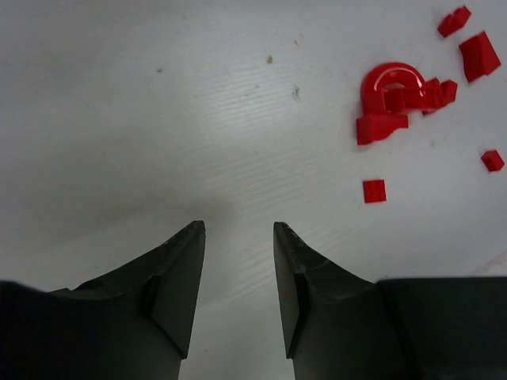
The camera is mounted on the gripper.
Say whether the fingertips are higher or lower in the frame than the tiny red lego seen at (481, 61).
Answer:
lower
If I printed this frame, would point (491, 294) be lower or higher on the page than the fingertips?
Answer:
lower
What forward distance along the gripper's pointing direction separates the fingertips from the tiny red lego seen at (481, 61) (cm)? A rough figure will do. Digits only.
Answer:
15
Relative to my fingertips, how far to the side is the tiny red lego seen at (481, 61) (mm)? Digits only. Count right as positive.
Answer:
186
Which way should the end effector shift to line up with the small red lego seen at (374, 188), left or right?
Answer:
right
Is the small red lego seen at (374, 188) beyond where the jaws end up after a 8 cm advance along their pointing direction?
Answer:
no
